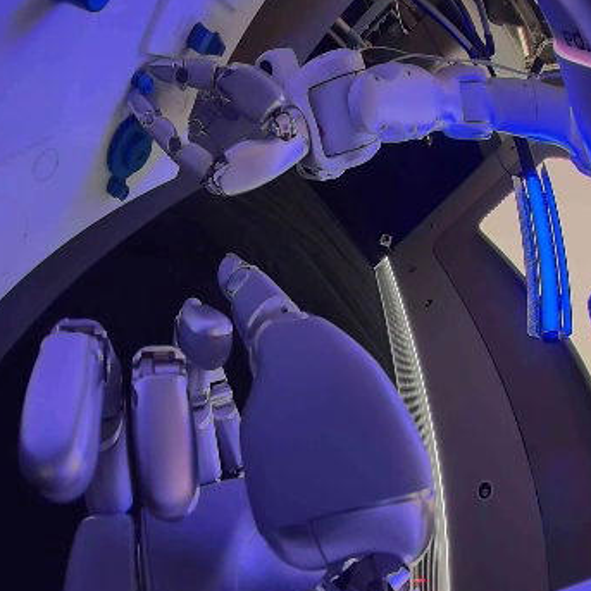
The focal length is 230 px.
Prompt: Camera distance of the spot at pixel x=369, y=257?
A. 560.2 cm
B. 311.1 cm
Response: B

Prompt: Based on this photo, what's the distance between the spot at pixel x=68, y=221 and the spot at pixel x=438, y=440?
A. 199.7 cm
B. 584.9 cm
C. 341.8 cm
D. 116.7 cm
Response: A

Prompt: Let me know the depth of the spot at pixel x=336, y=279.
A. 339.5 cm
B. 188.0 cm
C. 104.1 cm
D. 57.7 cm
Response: B

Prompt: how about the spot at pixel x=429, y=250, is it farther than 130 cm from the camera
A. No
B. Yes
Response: B

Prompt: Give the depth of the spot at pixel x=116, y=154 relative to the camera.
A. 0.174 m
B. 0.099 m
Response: A

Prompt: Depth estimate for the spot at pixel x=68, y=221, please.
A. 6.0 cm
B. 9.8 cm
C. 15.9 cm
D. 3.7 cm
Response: C

